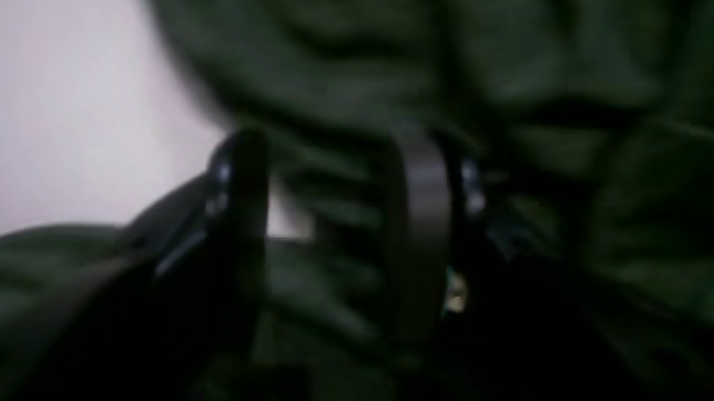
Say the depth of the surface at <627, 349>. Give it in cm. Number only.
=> 6.1
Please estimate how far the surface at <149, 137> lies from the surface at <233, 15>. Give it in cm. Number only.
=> 4.1
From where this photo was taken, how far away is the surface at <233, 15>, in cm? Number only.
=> 13.8
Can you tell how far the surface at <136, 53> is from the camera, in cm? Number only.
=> 14.5
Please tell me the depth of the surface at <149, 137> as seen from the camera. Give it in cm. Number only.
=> 14.2
